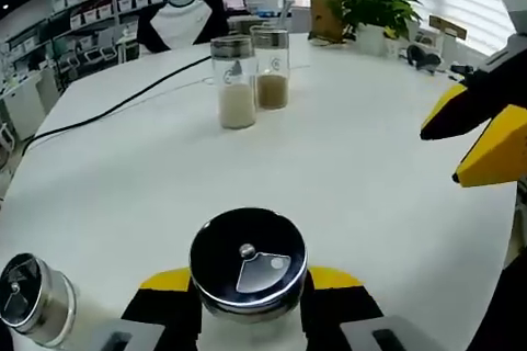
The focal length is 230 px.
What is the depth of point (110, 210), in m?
0.203
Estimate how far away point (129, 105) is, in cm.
41.4
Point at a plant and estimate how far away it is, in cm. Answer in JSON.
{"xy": [380, 3], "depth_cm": 60.4}
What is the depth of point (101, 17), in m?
3.048
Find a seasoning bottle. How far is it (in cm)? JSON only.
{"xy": [235, 59], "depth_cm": 25.2}
